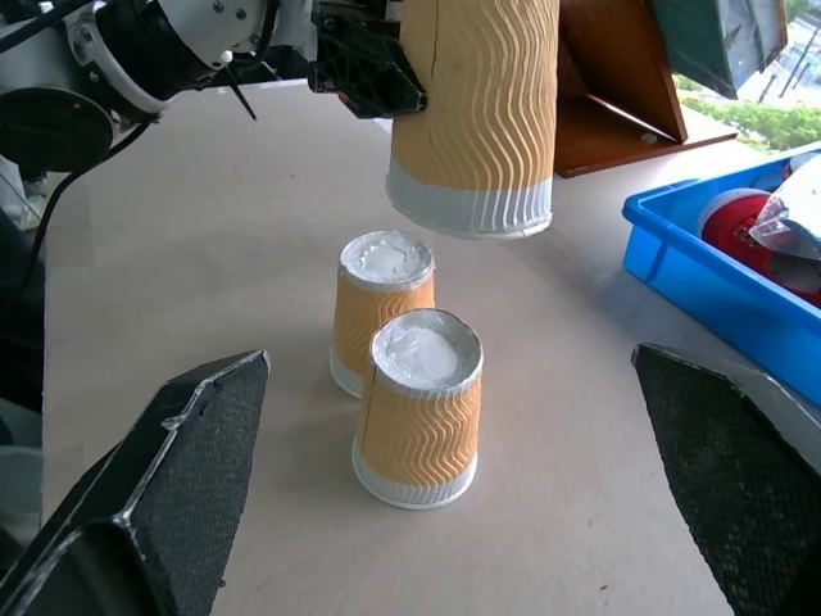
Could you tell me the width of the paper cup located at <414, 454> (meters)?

0.057 m

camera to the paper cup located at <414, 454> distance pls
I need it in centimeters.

24.4 cm

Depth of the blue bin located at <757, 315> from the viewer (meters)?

0.340 m

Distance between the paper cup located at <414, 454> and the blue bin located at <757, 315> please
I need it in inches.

10.4 in

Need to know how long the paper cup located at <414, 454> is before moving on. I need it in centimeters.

10.6 cm

